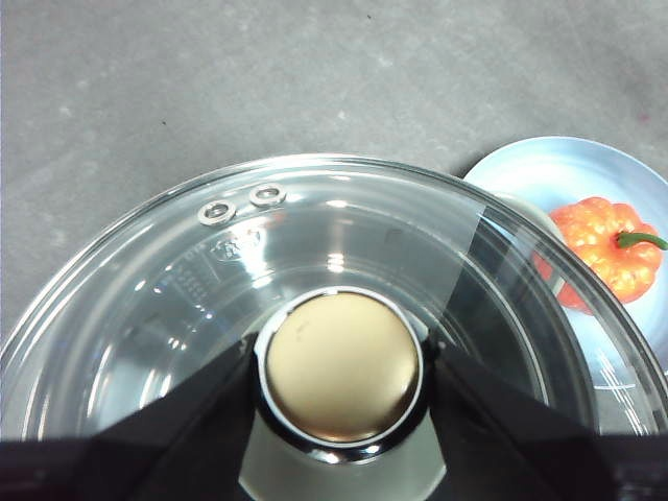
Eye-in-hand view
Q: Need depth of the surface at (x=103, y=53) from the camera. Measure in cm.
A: Around 45.7 centimeters.
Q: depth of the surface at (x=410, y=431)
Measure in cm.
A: It's about 10.3 centimeters away.
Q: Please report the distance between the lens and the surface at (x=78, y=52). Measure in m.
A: I'd say 0.457 meters.
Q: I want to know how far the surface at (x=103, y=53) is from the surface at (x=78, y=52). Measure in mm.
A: About 24 millimeters apart.
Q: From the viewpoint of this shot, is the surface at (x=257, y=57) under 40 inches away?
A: yep
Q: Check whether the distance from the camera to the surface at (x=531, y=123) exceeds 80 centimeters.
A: nope
